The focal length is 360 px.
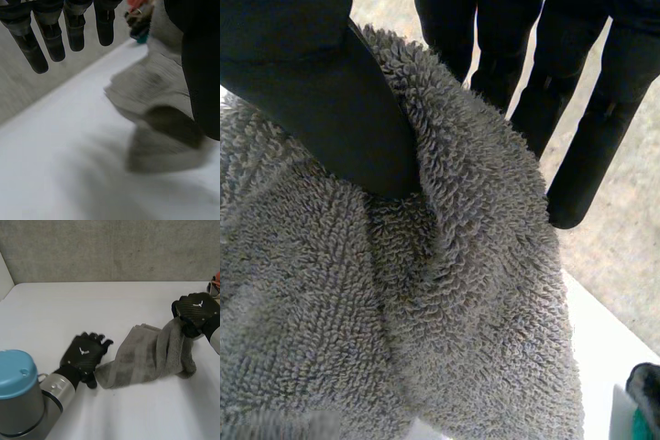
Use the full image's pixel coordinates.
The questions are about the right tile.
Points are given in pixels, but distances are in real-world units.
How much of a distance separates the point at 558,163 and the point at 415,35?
0.416 meters

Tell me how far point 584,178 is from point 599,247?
549 millimetres

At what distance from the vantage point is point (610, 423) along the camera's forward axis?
365mm

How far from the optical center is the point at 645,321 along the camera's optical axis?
0.593 metres

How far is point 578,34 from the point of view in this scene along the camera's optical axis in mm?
114

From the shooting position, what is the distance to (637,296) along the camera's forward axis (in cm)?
59.5

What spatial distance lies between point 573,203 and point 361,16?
0.888 m

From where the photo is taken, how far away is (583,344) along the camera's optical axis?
18.33 inches

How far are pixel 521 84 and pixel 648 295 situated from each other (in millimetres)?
436

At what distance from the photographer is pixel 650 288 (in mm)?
584

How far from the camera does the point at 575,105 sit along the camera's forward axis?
2.017ft

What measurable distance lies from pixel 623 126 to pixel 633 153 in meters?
0.527

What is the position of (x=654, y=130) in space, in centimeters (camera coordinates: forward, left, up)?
(55.7, -34.1, 14.2)

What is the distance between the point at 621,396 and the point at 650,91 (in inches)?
17.77

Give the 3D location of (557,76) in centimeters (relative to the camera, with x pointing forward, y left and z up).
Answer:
(13.0, -4.3, 5.3)

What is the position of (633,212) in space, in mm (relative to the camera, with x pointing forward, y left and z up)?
(586, -321, 13)

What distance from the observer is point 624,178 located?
0.587 m

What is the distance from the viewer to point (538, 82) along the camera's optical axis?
13.4 centimetres
